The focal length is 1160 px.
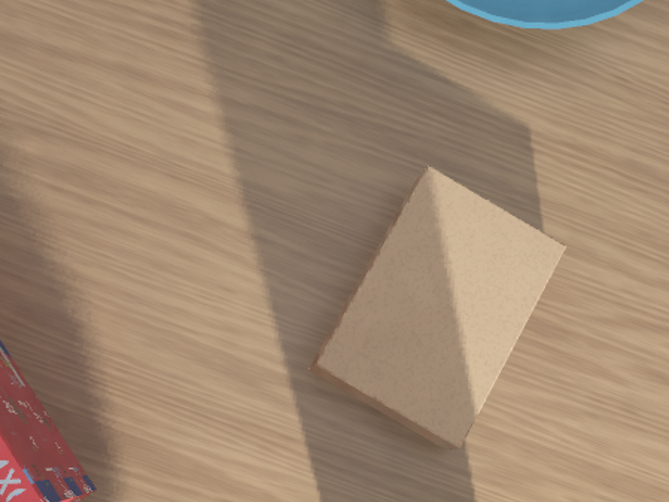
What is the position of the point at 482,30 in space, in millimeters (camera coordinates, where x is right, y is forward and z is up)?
(73, 580, 110)

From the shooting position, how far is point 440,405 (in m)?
0.514

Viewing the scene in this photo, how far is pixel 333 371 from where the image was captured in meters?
0.510

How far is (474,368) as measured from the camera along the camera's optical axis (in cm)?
51.9

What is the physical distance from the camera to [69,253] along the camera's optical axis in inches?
20.95

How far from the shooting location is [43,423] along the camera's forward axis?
462 mm

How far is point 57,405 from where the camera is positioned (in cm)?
51.9

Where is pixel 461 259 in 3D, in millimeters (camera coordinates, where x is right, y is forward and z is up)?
(57, 527, -4)

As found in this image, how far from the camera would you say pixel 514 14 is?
560 mm

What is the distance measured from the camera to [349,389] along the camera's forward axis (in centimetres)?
52.5

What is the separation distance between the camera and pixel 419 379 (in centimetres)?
51.5
